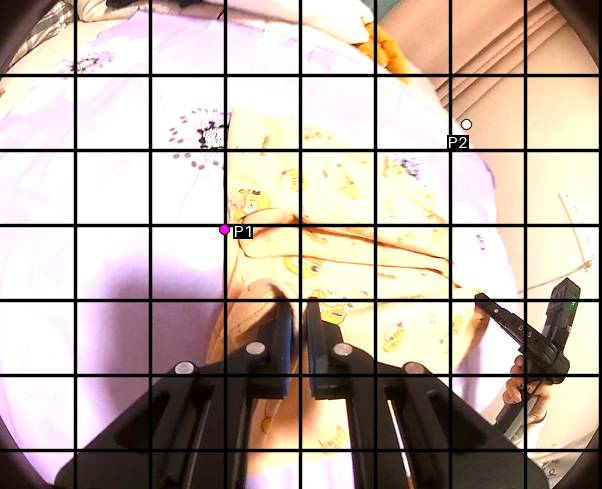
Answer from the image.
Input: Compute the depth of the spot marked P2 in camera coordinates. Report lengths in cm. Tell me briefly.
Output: Its depth is about 116.4 cm.
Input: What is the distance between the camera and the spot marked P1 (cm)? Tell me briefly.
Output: 16.3 cm from the camera.
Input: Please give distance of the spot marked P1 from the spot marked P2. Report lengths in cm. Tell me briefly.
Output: Close to 179.9 cm.
